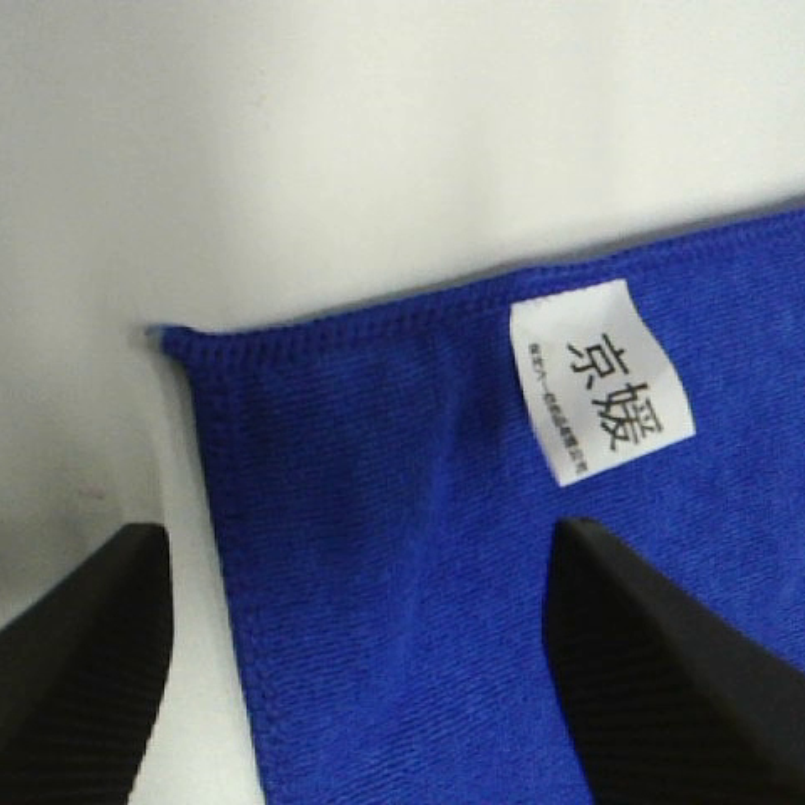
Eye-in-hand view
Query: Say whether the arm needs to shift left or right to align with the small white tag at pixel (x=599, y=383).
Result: Right
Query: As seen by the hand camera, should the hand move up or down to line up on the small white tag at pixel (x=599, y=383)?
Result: Up
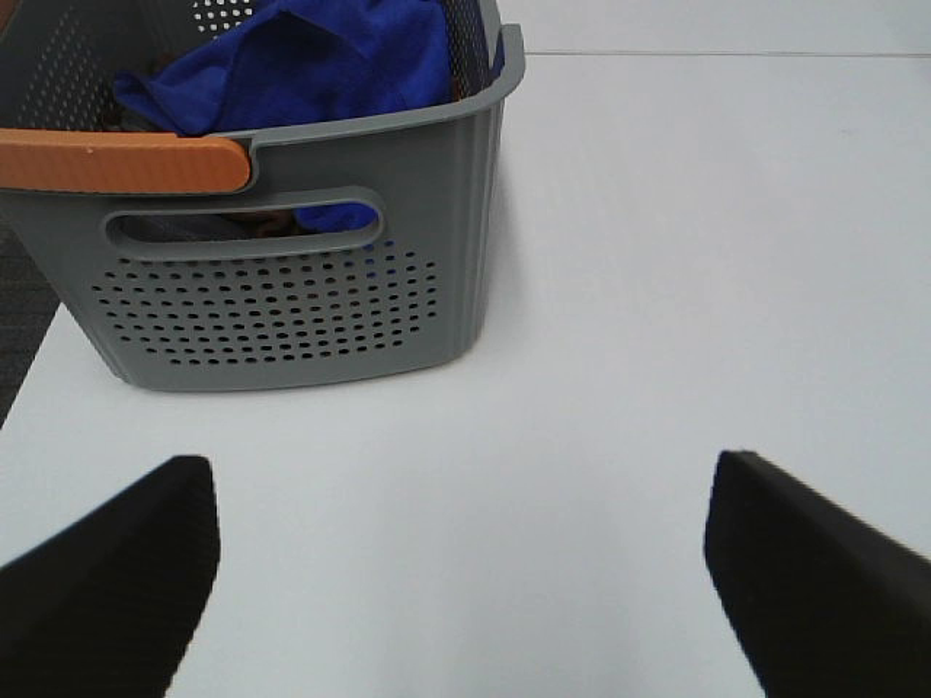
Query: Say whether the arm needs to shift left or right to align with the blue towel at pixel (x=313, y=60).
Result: Left
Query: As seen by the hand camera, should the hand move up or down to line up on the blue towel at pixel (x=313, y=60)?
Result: Up
